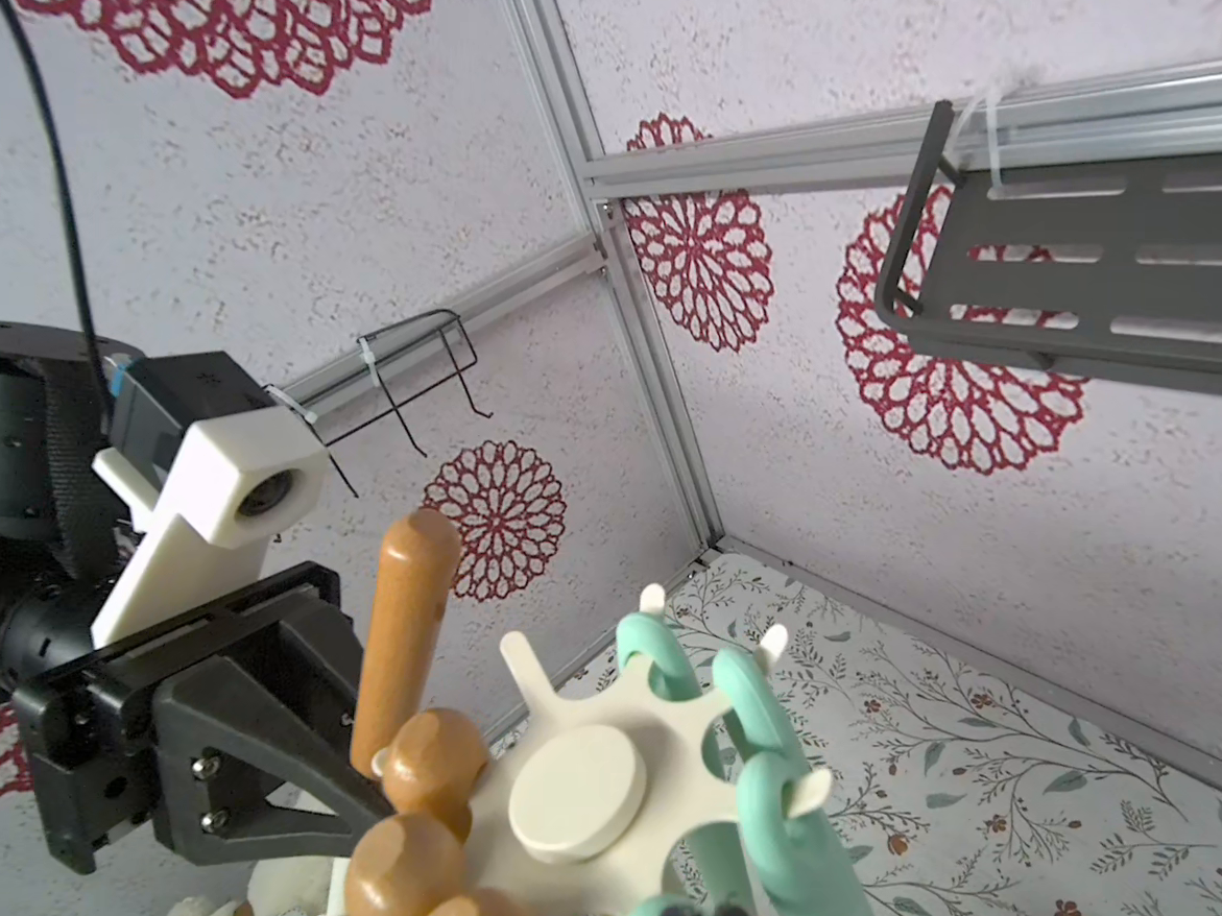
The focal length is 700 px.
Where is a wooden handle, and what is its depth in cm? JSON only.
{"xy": [422, 545], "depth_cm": 17.6}
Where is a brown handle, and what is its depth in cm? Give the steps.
Pixel: (435, 757)
Edge pixels: (390, 743), (474, 784)
Span in pixels = √((474 − 390)² + (784 − 743)²) = 93 px
Physical span ≈ 2.0 cm
Depth = focal length × physical span / span in pixels = 700 × 2.0 / 93 = 15.1 cm
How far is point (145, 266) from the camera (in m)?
0.53
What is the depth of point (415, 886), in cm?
13.0
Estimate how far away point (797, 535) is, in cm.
82.4
